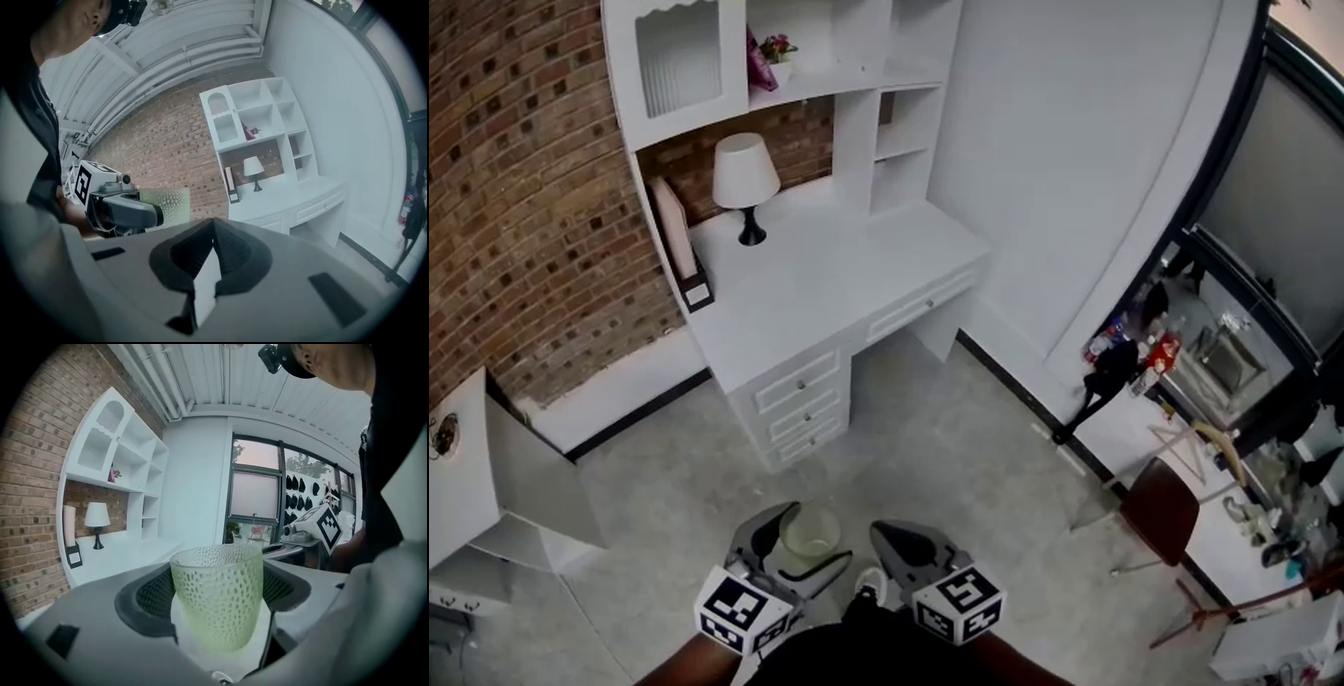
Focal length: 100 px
the surface at x=256, y=502 farther than the surface at x=187, y=495 by ... 0.26 meters
measured depth of the surface at x=269, y=492 ... 1.53 meters
depth reading for the surface at x=254, y=515 ... 1.55 meters
viewer distance to the surface at x=232, y=471 ... 1.52 meters
the surface at x=171, y=538 range from camera ... 1.28 meters
the surface at x=232, y=471–the surface at x=254, y=515 distance ... 0.77 meters
